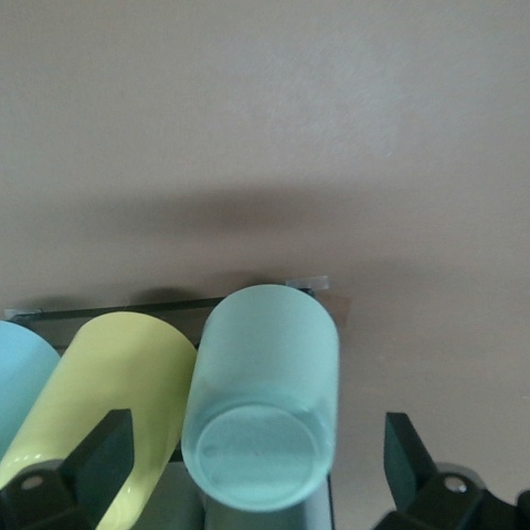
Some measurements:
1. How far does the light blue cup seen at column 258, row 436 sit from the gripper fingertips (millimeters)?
9
